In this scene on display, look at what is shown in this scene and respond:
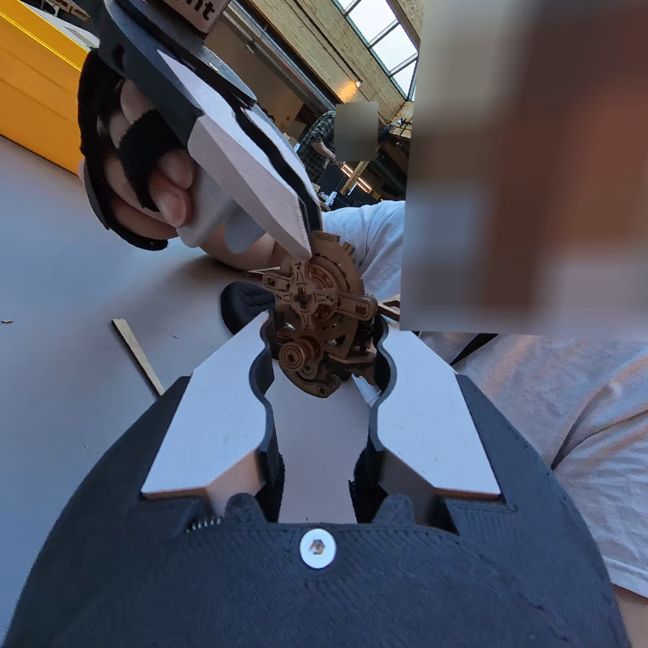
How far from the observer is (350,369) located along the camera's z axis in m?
0.135

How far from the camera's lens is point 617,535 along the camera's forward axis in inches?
8.13

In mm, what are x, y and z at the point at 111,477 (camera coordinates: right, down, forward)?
(-46, 33, 64)

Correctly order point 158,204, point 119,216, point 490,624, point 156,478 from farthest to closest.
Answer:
point 119,216 → point 158,204 → point 156,478 → point 490,624

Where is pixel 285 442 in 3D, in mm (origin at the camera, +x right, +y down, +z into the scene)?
(-30, 94, 235)

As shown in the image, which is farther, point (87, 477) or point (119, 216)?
point (119, 216)

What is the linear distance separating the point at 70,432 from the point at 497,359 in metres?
0.345

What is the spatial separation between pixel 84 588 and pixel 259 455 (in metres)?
0.035

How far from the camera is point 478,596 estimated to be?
42 millimetres

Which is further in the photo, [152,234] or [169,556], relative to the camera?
[152,234]

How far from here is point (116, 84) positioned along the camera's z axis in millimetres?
151

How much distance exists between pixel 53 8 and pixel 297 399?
6.827 m

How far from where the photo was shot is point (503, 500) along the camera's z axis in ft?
0.192

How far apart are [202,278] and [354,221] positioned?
22.9 centimetres

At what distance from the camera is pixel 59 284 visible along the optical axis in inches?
8.60

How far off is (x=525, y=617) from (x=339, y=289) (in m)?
0.099

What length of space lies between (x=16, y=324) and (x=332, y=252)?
18.9cm

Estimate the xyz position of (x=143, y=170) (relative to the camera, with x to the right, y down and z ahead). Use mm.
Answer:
(-81, -69, 141)

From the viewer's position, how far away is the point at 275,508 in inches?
7.16

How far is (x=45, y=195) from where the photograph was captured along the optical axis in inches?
11.58

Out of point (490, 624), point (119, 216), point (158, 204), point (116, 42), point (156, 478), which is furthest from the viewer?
point (119, 216)

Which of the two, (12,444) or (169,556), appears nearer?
(169,556)

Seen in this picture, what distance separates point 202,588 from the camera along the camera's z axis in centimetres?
4.4
